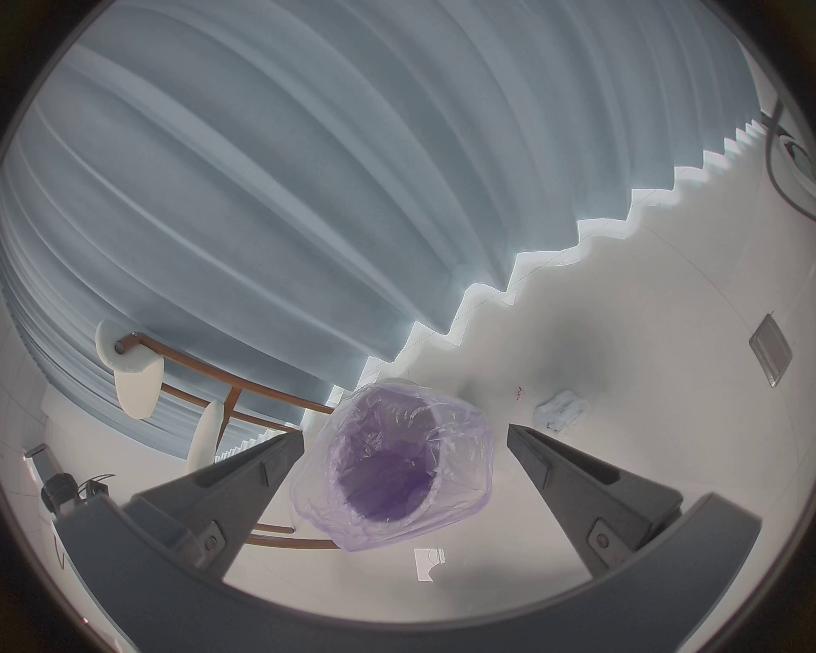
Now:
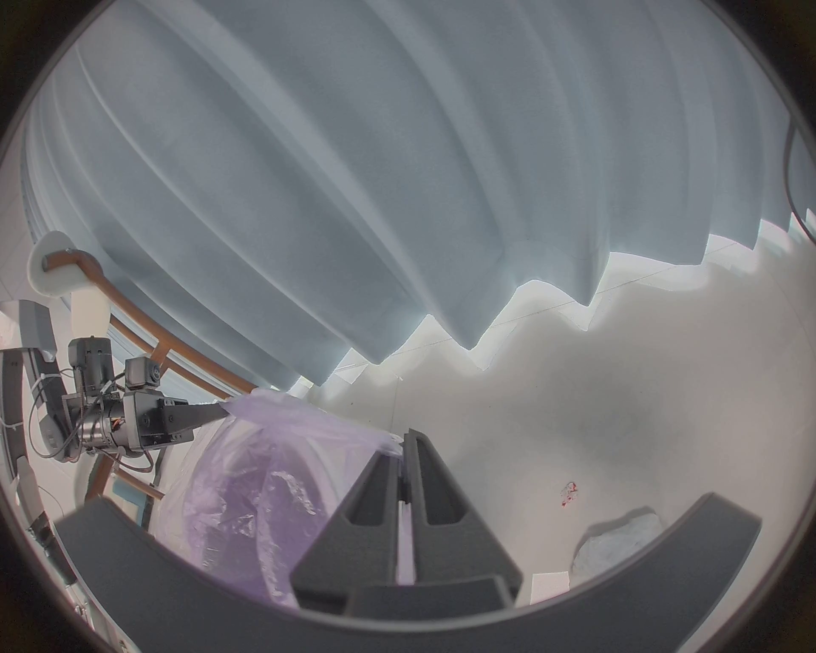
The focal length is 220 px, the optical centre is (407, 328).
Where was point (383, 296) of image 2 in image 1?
[387, 316]
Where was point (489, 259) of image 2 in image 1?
[444, 281]
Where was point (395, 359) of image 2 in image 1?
[402, 355]
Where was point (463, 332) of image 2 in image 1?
[440, 325]
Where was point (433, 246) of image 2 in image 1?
[412, 285]
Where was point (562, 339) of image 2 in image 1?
[498, 314]
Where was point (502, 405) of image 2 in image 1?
[473, 360]
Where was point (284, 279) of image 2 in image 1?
[328, 321]
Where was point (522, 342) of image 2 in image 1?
[476, 322]
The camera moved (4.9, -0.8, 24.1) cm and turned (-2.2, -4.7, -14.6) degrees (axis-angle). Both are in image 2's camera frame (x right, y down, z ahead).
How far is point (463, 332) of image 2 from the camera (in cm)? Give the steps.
In image 1: (440, 325)
Lens distortion: small
With the camera's turn undone = (440, 325) rotated by (2.2, 4.7, 14.6) degrees = (459, 327)
Shift in y = 327 - 332 = -5 px, too small to triangulate
Estimated depth ~ 34.5 cm
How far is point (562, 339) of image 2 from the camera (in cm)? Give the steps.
In image 1: (498, 314)
Lens distortion: too large to triangulate
Estimated depth ~ 30.7 cm
